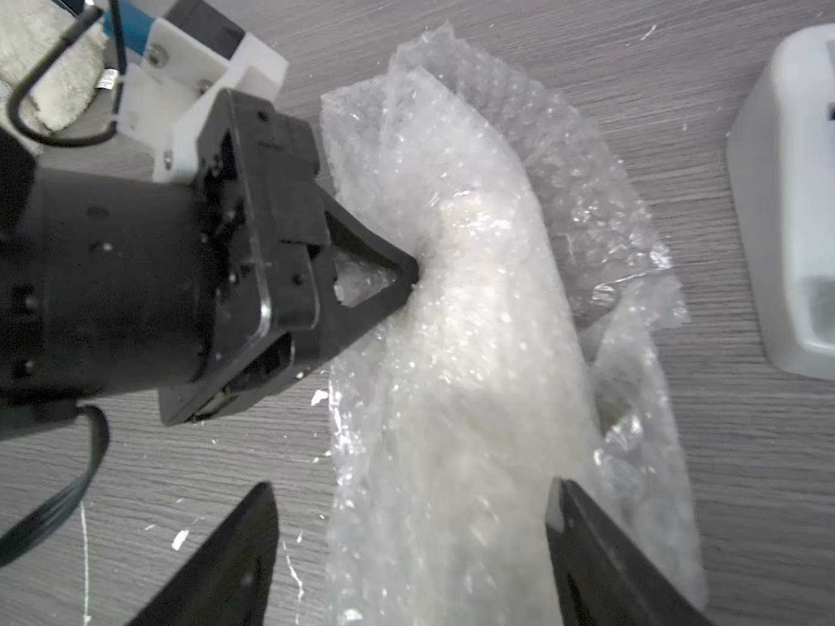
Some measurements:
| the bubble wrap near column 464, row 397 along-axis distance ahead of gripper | 3.5 cm |
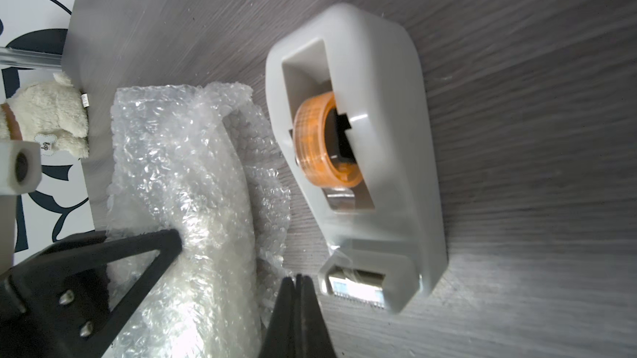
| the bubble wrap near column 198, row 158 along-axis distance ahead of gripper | 7.9 cm |
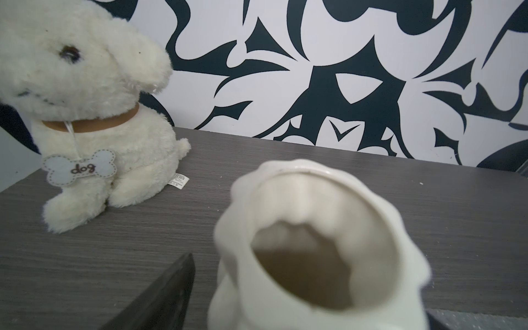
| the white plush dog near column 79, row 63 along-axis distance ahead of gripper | 11.3 cm |
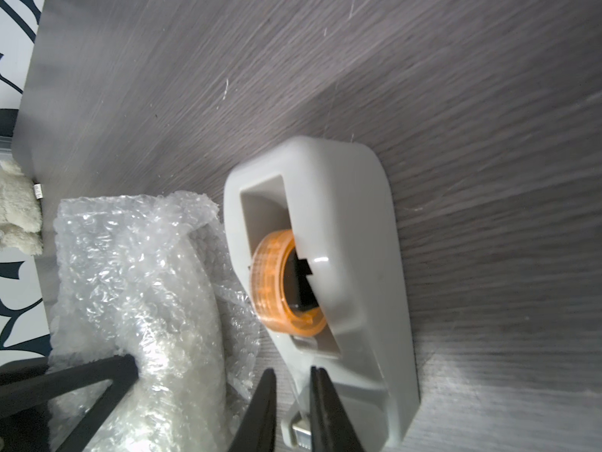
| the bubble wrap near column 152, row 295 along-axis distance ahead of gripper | 5.9 cm |
